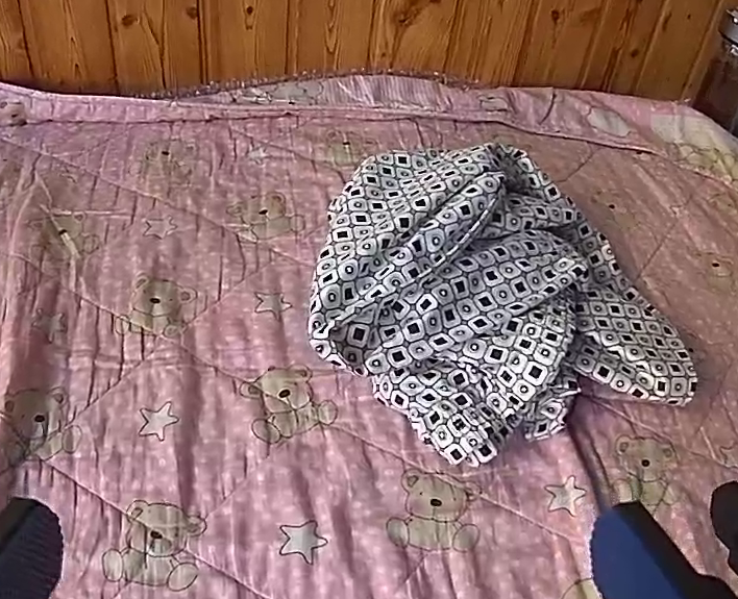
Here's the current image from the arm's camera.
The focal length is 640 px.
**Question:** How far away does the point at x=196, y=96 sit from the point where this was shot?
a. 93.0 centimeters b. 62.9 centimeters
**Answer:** b

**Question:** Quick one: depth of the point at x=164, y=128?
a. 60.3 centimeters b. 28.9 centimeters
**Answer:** a

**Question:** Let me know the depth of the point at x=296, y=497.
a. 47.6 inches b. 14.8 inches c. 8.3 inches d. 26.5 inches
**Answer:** b

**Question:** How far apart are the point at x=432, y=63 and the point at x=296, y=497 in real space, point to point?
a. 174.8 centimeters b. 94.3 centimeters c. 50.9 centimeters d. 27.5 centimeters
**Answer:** c

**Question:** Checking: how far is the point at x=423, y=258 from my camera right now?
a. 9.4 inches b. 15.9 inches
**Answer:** b

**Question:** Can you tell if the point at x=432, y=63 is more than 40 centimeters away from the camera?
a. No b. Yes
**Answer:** b

